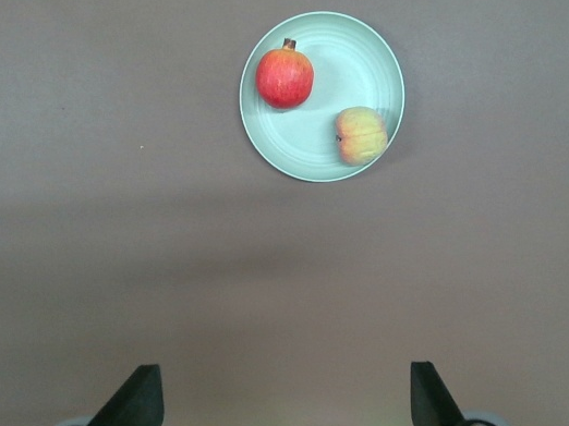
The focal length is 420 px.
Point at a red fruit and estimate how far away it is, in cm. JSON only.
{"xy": [283, 72], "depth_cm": 49.7}
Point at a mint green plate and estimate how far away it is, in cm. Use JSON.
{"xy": [356, 67], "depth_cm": 57.5}
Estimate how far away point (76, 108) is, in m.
0.606
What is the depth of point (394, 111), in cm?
57.7
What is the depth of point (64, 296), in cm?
66.5
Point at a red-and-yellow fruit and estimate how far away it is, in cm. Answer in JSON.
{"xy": [361, 132], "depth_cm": 54.0}
